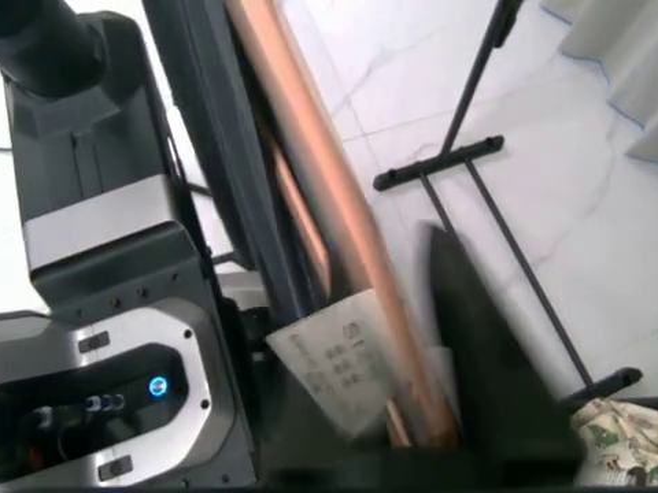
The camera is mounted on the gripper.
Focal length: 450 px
Query: From the viewpoint of this shot, is the spot at pixel <442, 206> under 300 cm away? True or false?
Result: True.
Query: How far away from the viewer does the spot at pixel <30, 369> sit?
Result: 36.1 cm.
Query: Camera-to-spot at pixel <309, 43> range?
Result: 139.5 cm.
Query: the spot at pixel <606, 286> further than 300 cm from cam
True or false?
Result: False.
Query: How much more distant than the spot at pixel <193, 315> is the spot at pixel <544, 207>?
Result: 80.9 cm.
Query: What is the distance between the camera and the spot at pixel <562, 359>?
Result: 106.0 cm.
